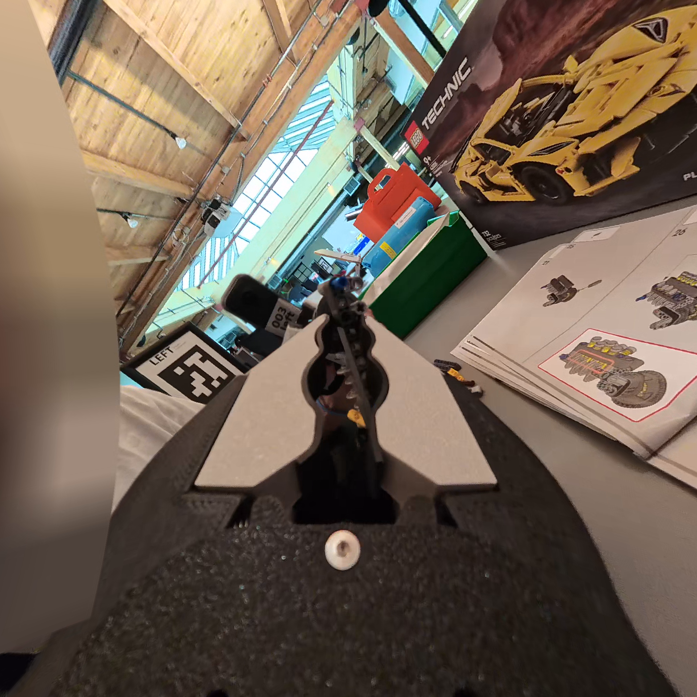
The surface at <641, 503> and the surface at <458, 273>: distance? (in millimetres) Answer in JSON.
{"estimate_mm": 465}
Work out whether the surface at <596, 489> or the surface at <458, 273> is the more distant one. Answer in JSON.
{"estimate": "surface at <458, 273>"}
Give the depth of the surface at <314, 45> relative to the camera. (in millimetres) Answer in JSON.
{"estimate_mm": 4224}
